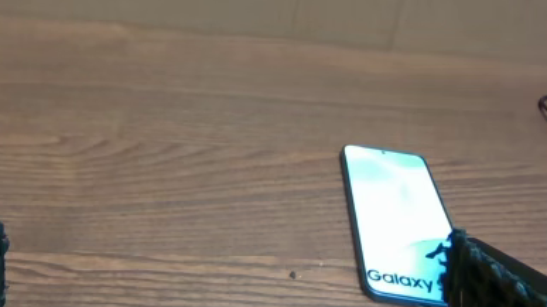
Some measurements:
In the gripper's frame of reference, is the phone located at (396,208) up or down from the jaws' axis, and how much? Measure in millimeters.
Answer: It's 162 mm down.
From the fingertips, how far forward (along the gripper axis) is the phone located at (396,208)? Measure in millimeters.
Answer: The phone located at (396,208) is 207 mm ahead.
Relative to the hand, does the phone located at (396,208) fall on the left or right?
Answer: For the phone located at (396,208), it's right.
